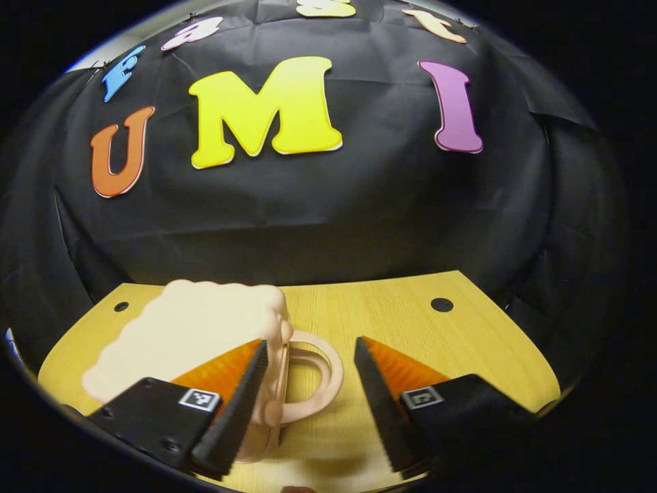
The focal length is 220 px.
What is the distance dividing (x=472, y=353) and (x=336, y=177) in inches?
18.01

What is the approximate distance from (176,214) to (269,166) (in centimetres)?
26.4

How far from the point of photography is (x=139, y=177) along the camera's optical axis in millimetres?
374

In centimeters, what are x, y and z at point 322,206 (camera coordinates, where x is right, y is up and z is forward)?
(-1.1, 9.4, 44.0)

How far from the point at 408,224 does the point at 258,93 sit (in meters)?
0.475

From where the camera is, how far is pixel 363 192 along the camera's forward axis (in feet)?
1.425

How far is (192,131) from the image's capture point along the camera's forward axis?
0.357m

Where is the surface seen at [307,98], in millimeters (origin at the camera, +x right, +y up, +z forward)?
(-37, 347, 350)

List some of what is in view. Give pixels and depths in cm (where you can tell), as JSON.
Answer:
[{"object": "pale pink suitcase", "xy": [187, 335]}, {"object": "wooden bench", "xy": [467, 342], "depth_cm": 29.5}]

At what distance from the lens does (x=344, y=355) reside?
1.022ft

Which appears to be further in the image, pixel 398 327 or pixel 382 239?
pixel 382 239

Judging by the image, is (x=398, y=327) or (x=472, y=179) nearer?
(x=398, y=327)

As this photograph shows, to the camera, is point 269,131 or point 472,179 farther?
point 472,179

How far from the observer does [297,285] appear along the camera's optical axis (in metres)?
0.515

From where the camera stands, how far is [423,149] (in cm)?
40.1

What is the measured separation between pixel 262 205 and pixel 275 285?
0.219 meters

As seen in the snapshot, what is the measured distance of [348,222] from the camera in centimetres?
45.8

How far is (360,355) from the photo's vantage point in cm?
12.6
